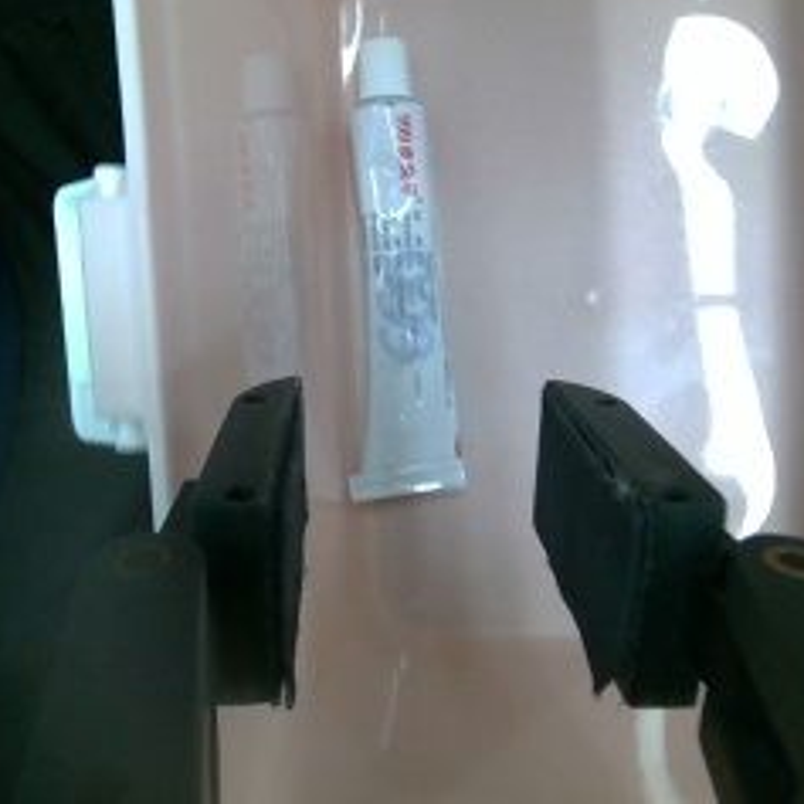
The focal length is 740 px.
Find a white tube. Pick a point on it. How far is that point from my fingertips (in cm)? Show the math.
Where the fingertips would meet: pixel (416, 439), depth ~ 11.2 cm
White tube: pixel (412, 466), depth ~ 22.2 cm
Forward = object depth - fingertip depth = 22.2 - 11.2 = 11.0 cm
Right of the fingertips ~ 0.7 cm
Down from the fingertips ~ 1.5 cm
Total distance = sqrt(forward**2 + right**2 + down**2) = sqrt(11.0**2 + 0.7**2 + 1.5**2) = 11.1 cm
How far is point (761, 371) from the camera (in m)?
0.205
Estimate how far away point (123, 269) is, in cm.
10.5
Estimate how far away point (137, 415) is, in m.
0.103
